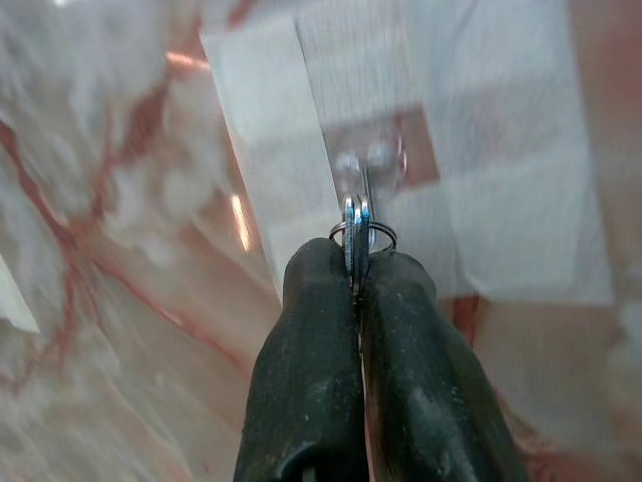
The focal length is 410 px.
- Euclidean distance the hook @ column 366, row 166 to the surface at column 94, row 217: 141 millimeters
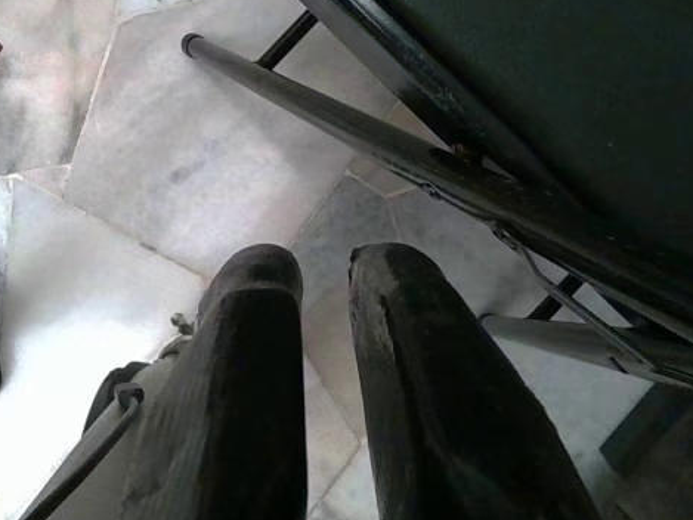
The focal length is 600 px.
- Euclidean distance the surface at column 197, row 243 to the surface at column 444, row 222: 270 millimeters
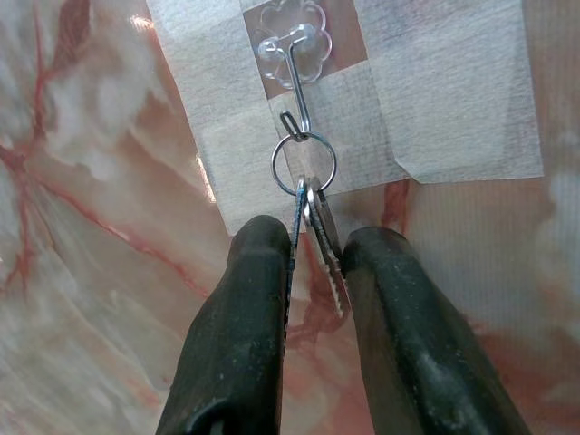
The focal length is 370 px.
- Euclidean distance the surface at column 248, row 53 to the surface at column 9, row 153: 156 millimeters
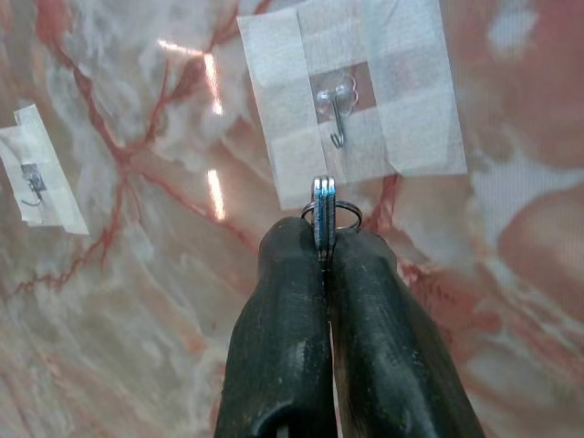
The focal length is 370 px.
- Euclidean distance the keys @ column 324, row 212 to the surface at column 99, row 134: 248 millimeters
